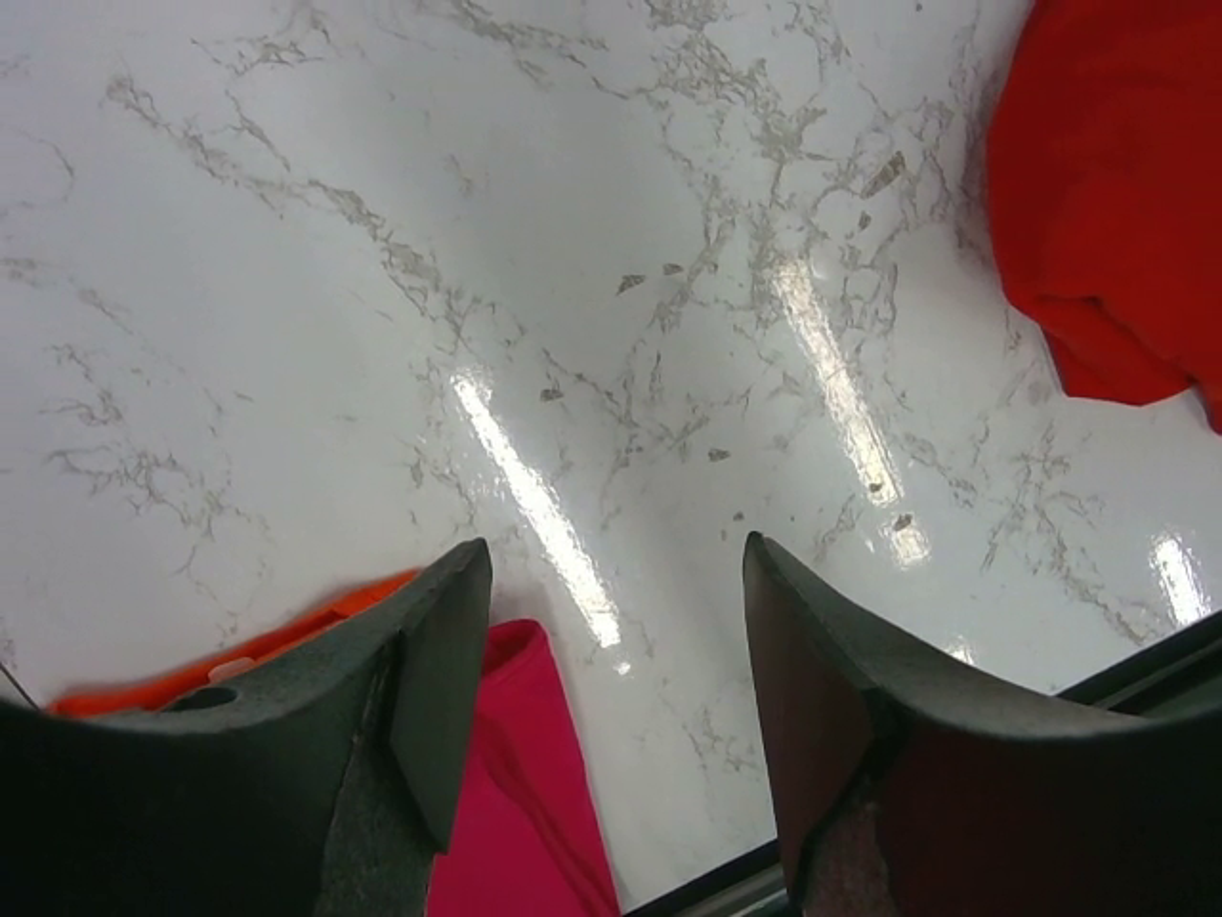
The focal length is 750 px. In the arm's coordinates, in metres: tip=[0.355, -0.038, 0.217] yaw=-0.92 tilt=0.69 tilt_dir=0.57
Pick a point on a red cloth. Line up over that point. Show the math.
Red cloth: at (527, 858)
Where the gripper would land: (588, 416)
Gap right in the image: about -0.032 m
Gap up in the image: about -0.193 m
Image right, in the arm's axes = (cos(yaw), sin(yaw)) = (cos(-0.92), sin(-0.92)) = (0.606, -0.796)
Image up, in the arm's axes = (-sin(yaw), cos(yaw)) = (0.796, 0.606)
Move = gap right * image right + gap up * image up = -0.032 * (0.606, -0.796) + (-0.193) * (0.796, 0.606) = (-0.173, -0.091) m
New position = tip + move = (0.355, -0.038) + (-0.173, -0.091) = (0.182, -0.129) m
Distance to move = sqrt((-0.173)^2 + (-0.091)^2) = 0.195 m
Already lined up (within 0.02 m)? 0.195 >= 0.02, so no
